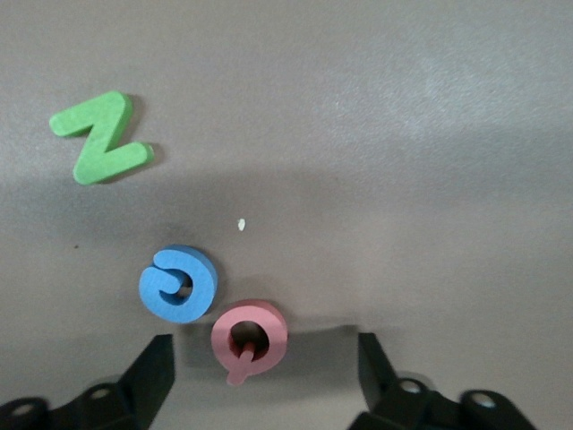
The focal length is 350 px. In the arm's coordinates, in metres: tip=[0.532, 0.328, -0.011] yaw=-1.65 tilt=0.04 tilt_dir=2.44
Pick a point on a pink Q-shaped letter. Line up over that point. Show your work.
Pink Q-shaped letter: pixel (247, 338)
Going straight down, the gripper lands at: (265, 342)
Gap right in the image ≈ -0.008 m
Gap up in the image ≈ 0.007 m
Image right, in the arm's axes = (cos(yaw), sin(yaw)) = (cos(-1.65), sin(-1.65)) = (-0.079, -0.997)
Image up, in the arm's axes = (-sin(yaw), cos(yaw)) = (0.997, -0.079)
Move = gap right · image right + gap up · image up = -0.008 · (-0.079, -0.997) + 0.007 · (0.997, -0.079) = (0.008, 0.007) m
Goal = tip + move = (0.532, 0.328) + (0.008, 0.007) = (0.540, 0.335) m
Distance to move = √(0.008² + 0.007²) = 0.011 m
Already lined up (within 0.02 m)? 0.011 < 0.02, so yes
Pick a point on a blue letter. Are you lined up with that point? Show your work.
Blue letter: pixel (176, 282)
Going straight down, the gripper lands at: (265, 342)
Gap right in the image ≈ -0.035 m
Gap up in the image ≈ 0.036 m
Image right, in the arm's axes = (cos(yaw), sin(yaw)) = (cos(-1.65), sin(-1.65)) = (-0.079, -0.997)
Image up, in the arm's axes = (-sin(yaw), cos(yaw)) = (0.997, -0.079)
Move = gap right · image right + gap up · image up = -0.035 · (-0.079, -0.997) + 0.036 · (0.997, -0.079) = (0.039, 0.032) m
Goal = tip + move = (0.532, 0.328) + (0.039, 0.032) = (0.571, 0.360) m
Distance to move = √(0.039² + 0.032²) = 0.050 m
Lined up (within 0.02 m)? 0.050 ≥ 0.02, so no
